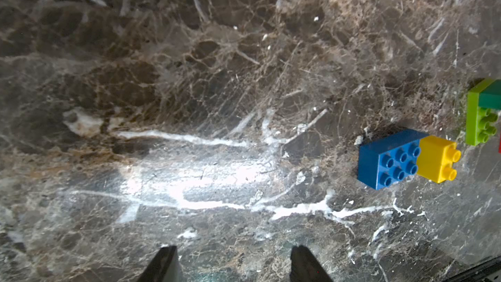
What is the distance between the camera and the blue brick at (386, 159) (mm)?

About 187 millimeters.

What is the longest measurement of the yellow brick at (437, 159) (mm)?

It's 35 millimeters long.

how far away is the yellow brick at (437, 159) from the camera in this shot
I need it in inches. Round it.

About 8 inches.

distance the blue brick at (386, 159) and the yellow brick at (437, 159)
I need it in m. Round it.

Just about 0.05 meters.

